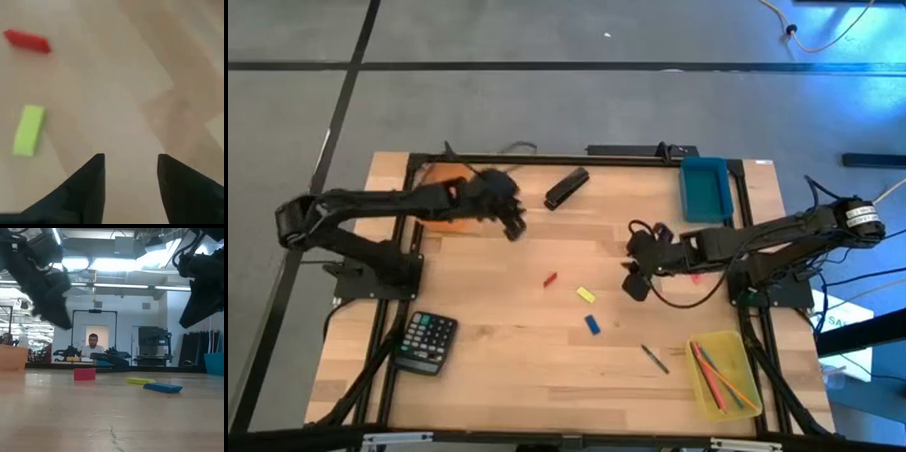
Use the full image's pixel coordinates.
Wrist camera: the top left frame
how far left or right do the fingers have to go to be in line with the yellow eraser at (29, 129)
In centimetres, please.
The left/right gap between the gripper fingers and the yellow eraser at (29, 129) measures 9.4 cm to the left.
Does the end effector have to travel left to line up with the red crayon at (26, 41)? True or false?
true
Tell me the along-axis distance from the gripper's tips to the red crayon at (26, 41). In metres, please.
Counting only the direction the gripper points, the red crayon at (26, 41) is ahead of the jaw tips by 0.166 m.
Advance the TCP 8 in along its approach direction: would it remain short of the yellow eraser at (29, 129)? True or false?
false
